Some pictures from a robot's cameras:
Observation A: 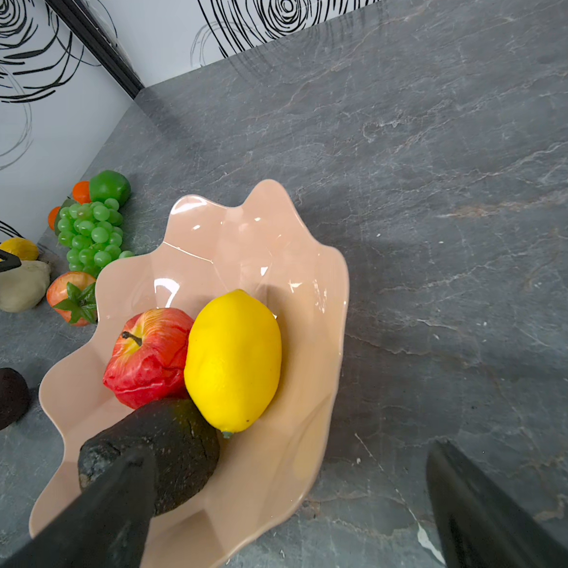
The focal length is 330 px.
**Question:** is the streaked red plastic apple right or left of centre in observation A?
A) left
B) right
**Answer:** A)

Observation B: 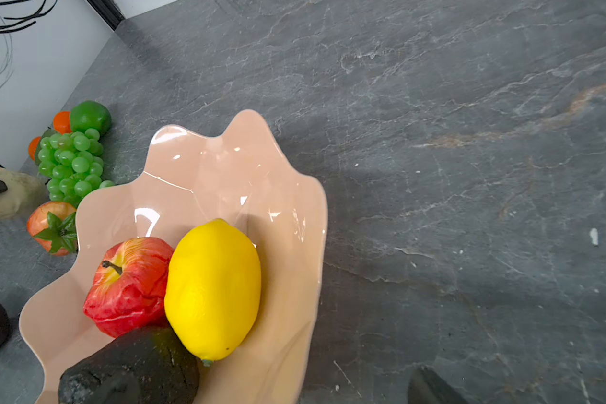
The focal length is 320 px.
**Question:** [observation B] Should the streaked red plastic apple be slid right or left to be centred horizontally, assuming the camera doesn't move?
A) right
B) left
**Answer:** A)

